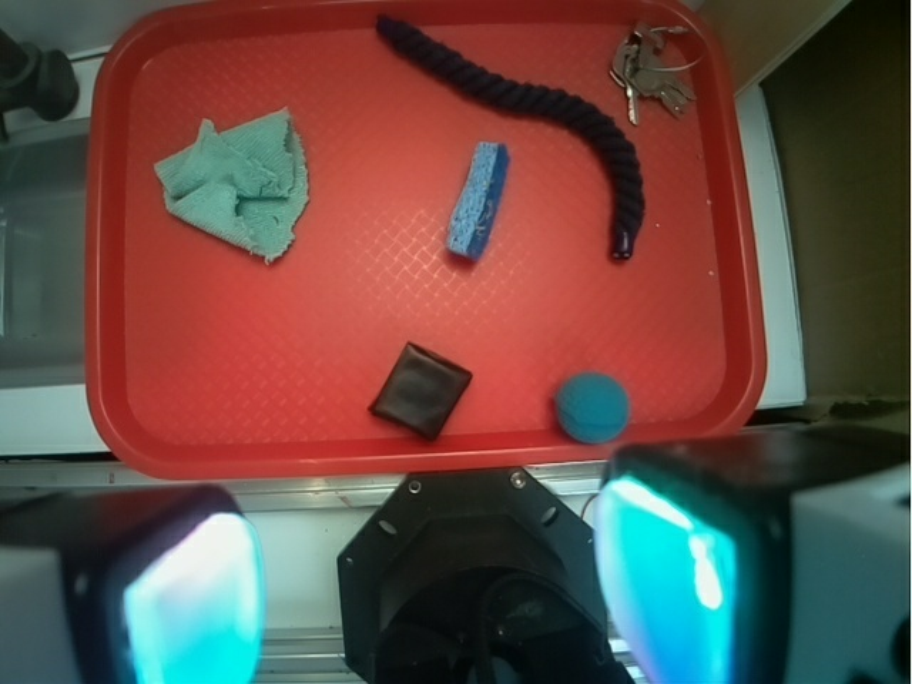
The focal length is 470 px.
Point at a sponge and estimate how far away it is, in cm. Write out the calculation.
Position in the image: (480, 200)
Opposite edges: (461, 255), (497, 142)
Size in pixels = √((497 - 461)² + (255 - 142)²) = 119 px
Real size ≈ 6.7 cm
Depth = focal length · real size / size in pixels = 470 · 6.7 / 119 = 26.5 cm
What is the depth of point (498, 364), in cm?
27.9
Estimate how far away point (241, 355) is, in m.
0.275
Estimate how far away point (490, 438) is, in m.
0.272
